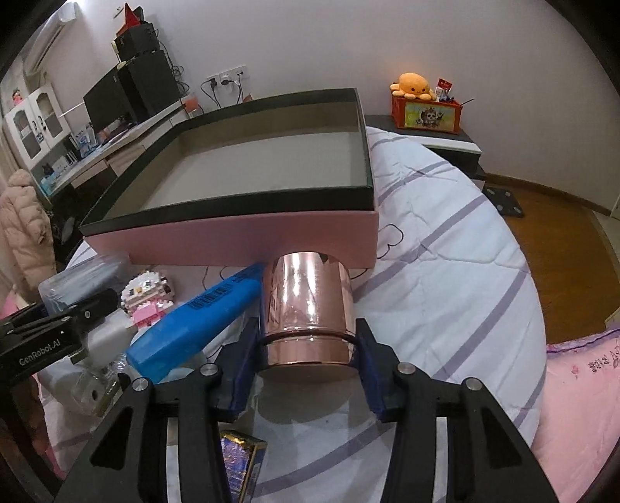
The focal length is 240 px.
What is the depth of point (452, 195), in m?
0.170
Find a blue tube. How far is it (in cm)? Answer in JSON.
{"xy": [181, 334], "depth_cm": 9.4}
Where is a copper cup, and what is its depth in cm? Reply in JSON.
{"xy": [309, 318], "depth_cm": 9.1}
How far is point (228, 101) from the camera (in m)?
1.070
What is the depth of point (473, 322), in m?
0.109
